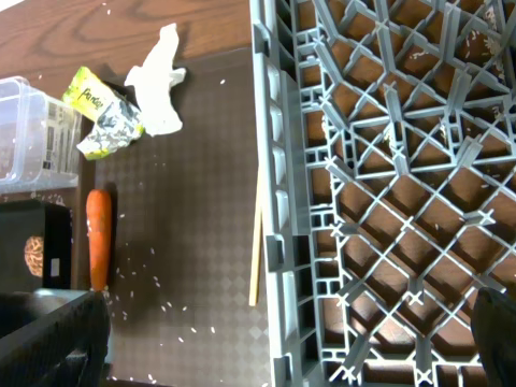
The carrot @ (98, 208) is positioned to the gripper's left.
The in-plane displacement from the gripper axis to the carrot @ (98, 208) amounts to 254 mm left and 133 mm down.
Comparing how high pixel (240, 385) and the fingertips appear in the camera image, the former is lower.
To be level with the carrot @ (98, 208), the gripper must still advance 323 mm.
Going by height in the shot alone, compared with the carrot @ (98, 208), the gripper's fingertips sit lower.
